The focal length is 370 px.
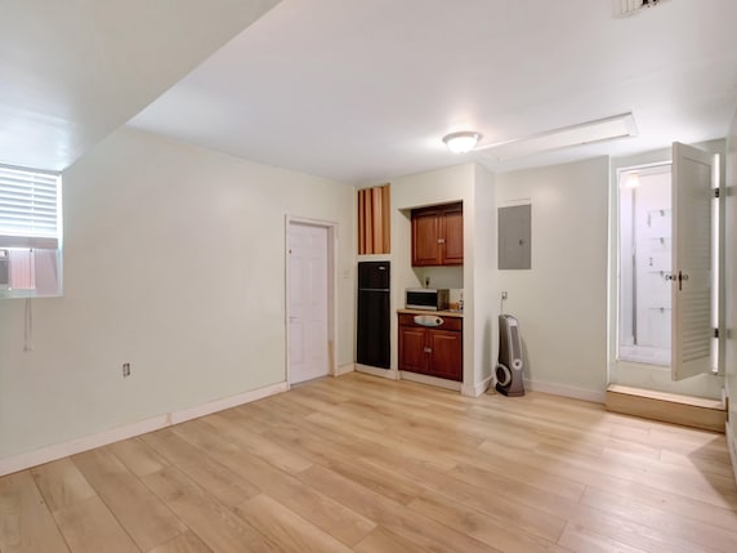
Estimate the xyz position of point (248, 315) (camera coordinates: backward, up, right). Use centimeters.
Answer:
(-413, -43, -135)

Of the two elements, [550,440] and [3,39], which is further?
[550,440]

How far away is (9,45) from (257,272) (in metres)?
3.03

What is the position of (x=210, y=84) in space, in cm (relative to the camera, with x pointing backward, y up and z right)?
(-241, 125, -103)

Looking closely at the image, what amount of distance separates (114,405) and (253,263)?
1842 millimetres

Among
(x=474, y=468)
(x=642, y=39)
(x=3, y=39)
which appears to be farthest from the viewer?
(x=474, y=468)

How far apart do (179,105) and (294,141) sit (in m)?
1.06

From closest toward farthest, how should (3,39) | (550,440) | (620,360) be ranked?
1. (3,39)
2. (550,440)
3. (620,360)

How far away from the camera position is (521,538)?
6.53 ft

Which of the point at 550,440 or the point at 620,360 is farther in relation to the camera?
the point at 620,360

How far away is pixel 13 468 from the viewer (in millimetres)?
2618

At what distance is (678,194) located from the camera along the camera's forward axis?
9.61 ft

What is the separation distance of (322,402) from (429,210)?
108 inches

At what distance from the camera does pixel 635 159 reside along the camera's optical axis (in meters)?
3.99

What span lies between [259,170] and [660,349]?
218 inches

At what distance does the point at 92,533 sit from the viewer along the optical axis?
2017 mm

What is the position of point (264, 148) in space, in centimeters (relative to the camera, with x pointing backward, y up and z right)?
(-375, 129, -105)

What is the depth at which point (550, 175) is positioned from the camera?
14.5 feet

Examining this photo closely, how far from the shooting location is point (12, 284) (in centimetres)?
276

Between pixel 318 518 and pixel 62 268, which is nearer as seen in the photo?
pixel 318 518

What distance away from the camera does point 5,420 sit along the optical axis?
260 cm

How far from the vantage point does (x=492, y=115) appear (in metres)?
2.98

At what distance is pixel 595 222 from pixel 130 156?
15.4ft
